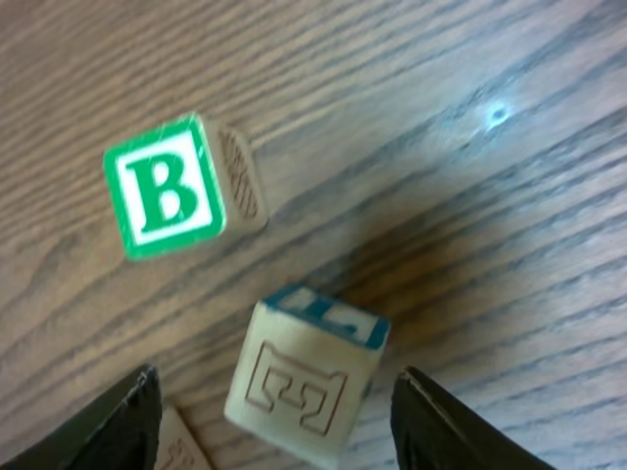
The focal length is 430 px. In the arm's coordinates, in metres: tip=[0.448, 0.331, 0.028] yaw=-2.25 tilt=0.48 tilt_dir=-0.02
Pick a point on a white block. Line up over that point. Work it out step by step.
White block: pixel (314, 344)
Where the gripper would land: (275, 385)
Gap right in the picture ≈ 0.009 m
Gap up in the picture ≈ 0.011 m
Picture right, in the arm's axes = (cos(yaw), sin(yaw)) = (cos(-2.25), sin(-2.25)) = (-0.628, -0.778)
Picture up, in the arm's axes = (-sin(yaw), cos(yaw)) = (0.778, -0.628)
Move = gap right · picture right + gap up · picture up = 0.009 · (-0.628, -0.778) + 0.011 · (0.778, -0.628) = (0.003, -0.014) m
New position = tip + move = (0.448, 0.331) + (0.003, -0.014) = (0.451, 0.317) m
Length of the move = √(0.003² + (-0.014)²) = 0.014 m
Lined up already (within 0.02 m)? 0.014 < 0.02, so yes
